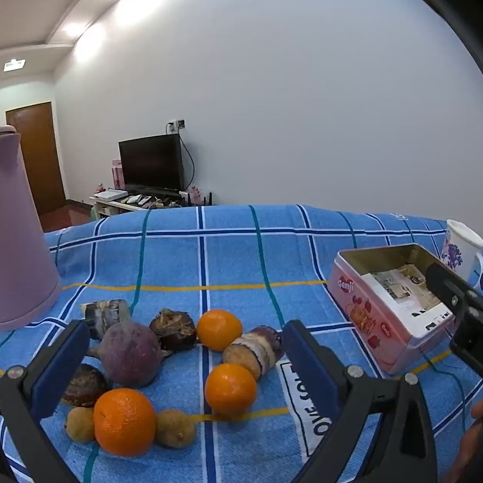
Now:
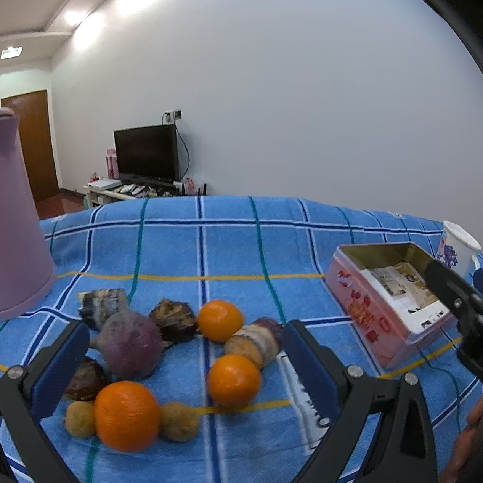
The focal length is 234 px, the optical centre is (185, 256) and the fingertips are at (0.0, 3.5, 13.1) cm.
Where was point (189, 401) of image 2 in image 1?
[188, 409]
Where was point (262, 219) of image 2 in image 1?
[262, 227]
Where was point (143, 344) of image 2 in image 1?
[142, 353]
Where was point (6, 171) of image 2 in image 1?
[10, 186]
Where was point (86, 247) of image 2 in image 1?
[90, 259]
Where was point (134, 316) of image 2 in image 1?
[133, 326]
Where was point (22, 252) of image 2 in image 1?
[26, 264]
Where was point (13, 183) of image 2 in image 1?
[17, 198]
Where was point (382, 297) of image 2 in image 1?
[384, 301]
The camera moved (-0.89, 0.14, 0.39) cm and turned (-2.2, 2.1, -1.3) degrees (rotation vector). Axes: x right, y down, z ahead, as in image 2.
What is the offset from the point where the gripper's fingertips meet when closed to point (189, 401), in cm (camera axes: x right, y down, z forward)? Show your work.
Match in image 1: (188, 409)
Lens distortion: too large to triangulate
Estimated depth ~ 14.4 cm
Right of the camera ~ 0.3 cm
Down from the camera ~ 10.4 cm
Offset = (right, down, depth) - fingertips = (0.3, 10.4, 14.4) - (0.0, 3.5, 13.1) = (0.3, 6.9, 1.3) cm
Would the fingertips close on that exact spot? no
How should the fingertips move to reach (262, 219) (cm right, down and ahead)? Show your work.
Match in image 1: (262, 227)
Lens distortion: small
Corrected for the turn = (262, 227) rotated by (2.2, -2.1, 1.3) degrees = (254, 220)
Disparity in x = 254 - 262 = -8 px, too small to triangulate
Estimated depth ~ 30.7 cm
Right of the camera ~ 10.6 cm
Down from the camera ~ -5.1 cm
Offset = (right, down, depth) - fingertips = (10.6, -5.1, 30.7) - (0.0, 3.5, 13.1) = (10.6, -8.6, 17.6) cm
Would the fingertips close on that exact spot? no
